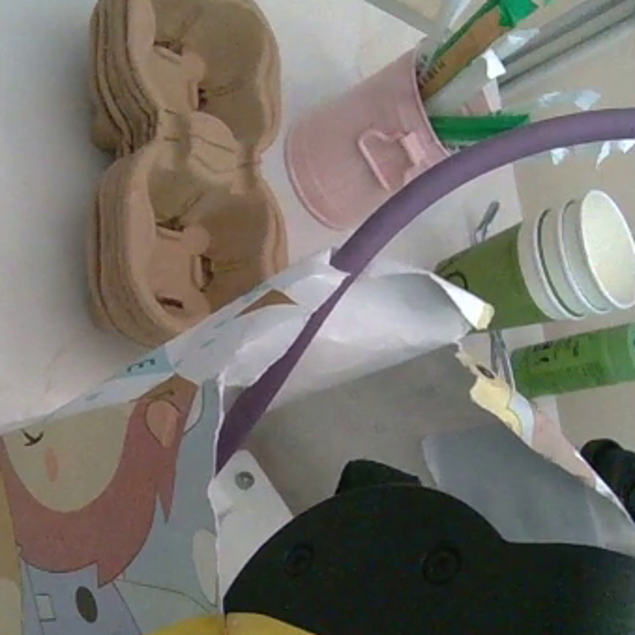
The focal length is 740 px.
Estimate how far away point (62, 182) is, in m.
0.412
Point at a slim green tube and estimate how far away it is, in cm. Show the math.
Location: (615, 354)
Endpoints: (577, 334), (588, 387)
Apparent size = √((588 - 577)² + (387 - 334)²) = 54 px
Real size ≈ 4.7 cm
Depth = focal length · real size / apparent size = 740 · 4.7 / 54 = 64.4 cm
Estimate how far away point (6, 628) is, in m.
0.155
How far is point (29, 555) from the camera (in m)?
0.145
